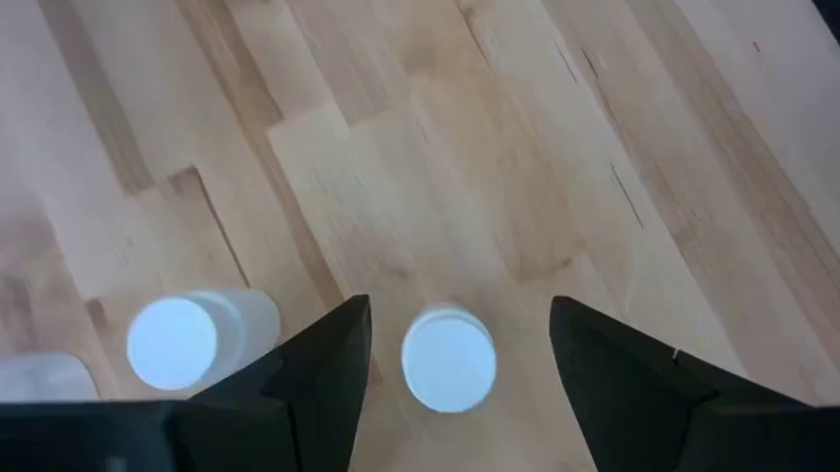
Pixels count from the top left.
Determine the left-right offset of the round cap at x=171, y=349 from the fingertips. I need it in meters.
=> left 0.107 m
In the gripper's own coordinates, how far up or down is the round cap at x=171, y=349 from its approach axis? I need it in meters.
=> down 0.040 m
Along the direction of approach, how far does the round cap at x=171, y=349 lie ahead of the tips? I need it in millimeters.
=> 41 mm
